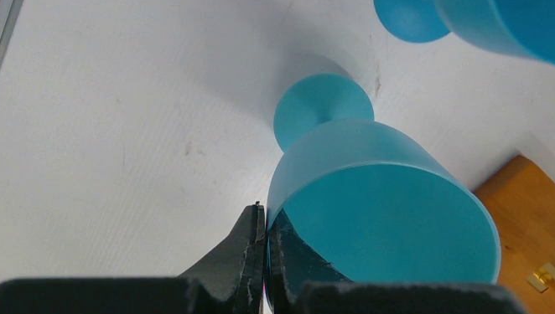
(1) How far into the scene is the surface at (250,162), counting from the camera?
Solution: 317mm
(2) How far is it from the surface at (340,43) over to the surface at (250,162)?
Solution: 123mm
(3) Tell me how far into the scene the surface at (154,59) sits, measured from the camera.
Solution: 292mm
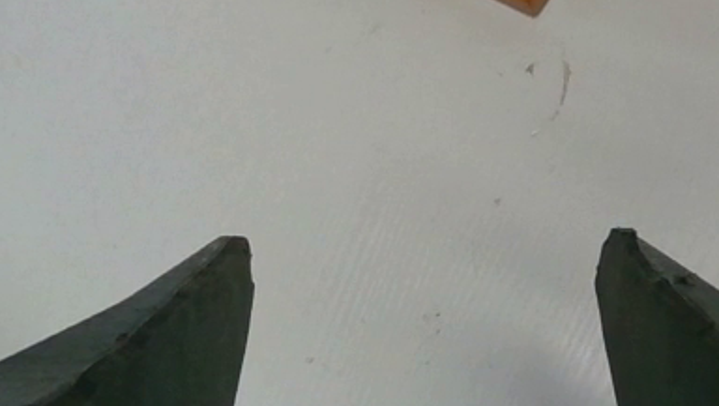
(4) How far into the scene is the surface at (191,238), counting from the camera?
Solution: 394mm
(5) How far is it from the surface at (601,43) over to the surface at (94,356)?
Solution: 290mm
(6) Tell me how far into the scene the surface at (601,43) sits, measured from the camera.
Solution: 336mm
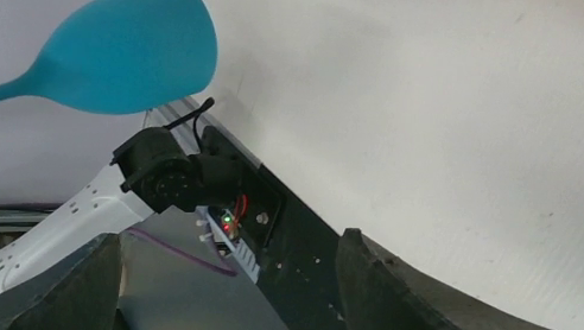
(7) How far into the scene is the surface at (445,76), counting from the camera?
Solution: 418mm
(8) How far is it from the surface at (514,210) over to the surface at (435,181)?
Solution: 67mm
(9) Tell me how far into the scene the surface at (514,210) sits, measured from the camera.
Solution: 369mm
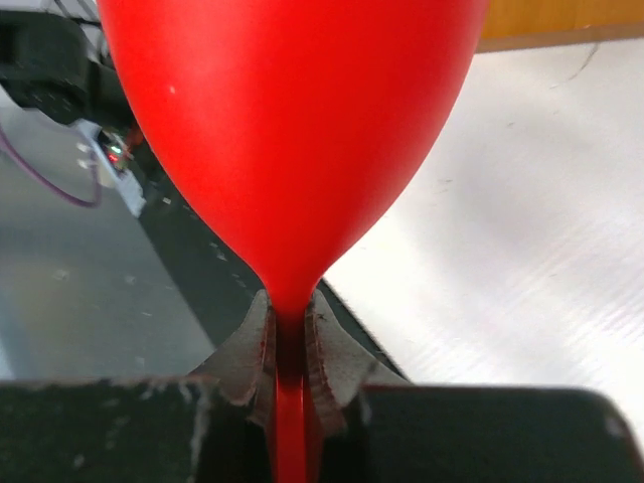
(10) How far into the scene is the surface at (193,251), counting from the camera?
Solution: 432mm
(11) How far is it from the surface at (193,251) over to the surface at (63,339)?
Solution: 250mm
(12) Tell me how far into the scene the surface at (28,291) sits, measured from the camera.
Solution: 583mm
